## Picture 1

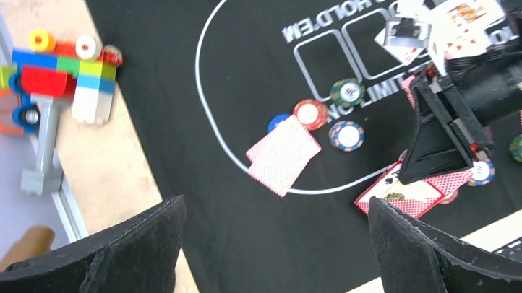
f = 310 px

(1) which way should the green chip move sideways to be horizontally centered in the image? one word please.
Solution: left
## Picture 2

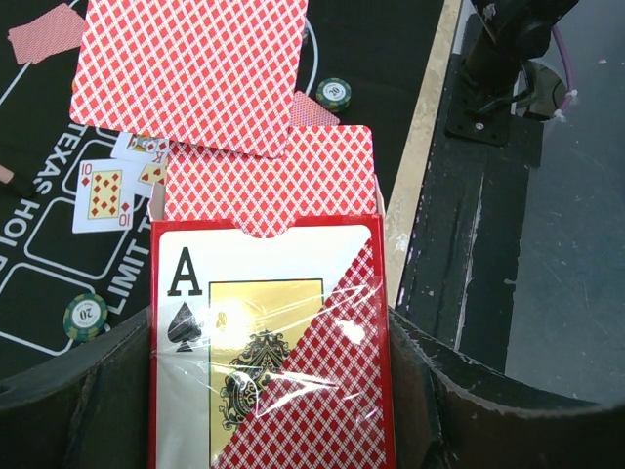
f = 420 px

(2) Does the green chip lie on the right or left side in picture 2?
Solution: left
